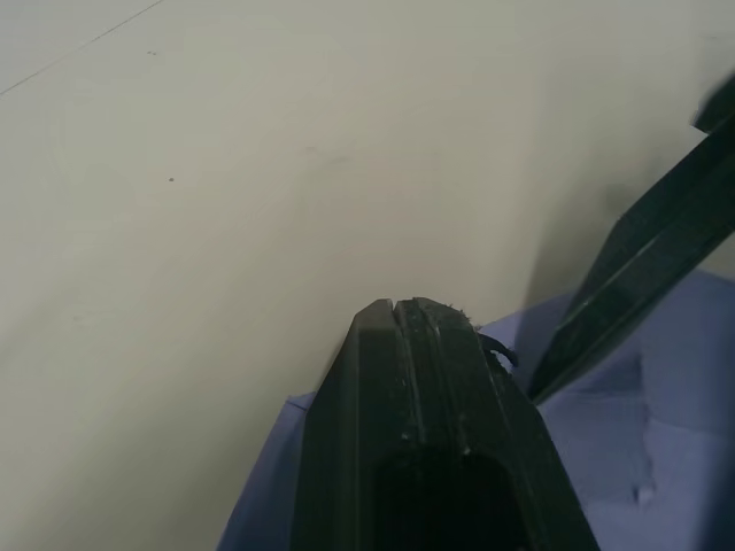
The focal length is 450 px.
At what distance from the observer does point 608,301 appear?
0.09 metres

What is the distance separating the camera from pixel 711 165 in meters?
0.09

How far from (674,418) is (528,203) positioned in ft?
0.20

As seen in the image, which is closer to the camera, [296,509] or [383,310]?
[296,509]

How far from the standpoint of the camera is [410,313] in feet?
0.25

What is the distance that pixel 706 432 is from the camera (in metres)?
0.08

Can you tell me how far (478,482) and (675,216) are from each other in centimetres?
6.6

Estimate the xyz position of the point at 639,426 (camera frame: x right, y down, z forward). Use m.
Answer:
(0.051, 0.029, 0.085)

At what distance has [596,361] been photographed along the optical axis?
0.290ft

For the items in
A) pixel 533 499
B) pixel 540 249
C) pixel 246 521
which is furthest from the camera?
pixel 540 249

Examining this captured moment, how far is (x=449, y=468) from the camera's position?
55mm

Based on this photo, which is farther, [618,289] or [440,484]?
[618,289]

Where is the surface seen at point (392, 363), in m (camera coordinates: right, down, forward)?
(0.003, 0.013, 0.065)

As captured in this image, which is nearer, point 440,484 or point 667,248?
point 440,484

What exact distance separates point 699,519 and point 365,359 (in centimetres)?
6.6

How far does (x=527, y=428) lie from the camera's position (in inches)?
2.36

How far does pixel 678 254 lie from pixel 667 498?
1.73 inches

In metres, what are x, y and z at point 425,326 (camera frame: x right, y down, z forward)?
(0.009, 0.008, 0.072)

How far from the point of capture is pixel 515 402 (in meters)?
0.06

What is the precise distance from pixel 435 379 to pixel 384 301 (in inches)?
0.99

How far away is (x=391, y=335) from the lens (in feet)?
0.23

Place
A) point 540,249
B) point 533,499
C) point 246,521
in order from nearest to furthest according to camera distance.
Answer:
1. point 533,499
2. point 246,521
3. point 540,249
